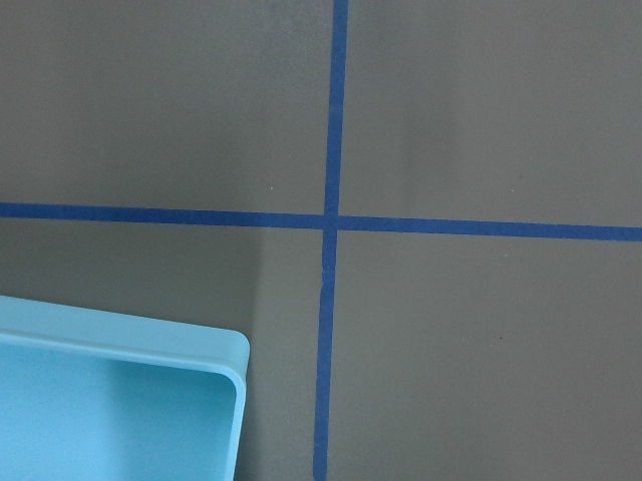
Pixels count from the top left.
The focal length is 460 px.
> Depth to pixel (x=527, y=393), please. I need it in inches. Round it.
13 inches
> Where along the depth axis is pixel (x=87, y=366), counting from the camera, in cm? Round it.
32 centimetres
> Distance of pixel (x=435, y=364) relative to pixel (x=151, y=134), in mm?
256 millimetres
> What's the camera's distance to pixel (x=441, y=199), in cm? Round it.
33 centimetres
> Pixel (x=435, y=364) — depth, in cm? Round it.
33 centimetres
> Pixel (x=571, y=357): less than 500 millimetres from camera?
yes
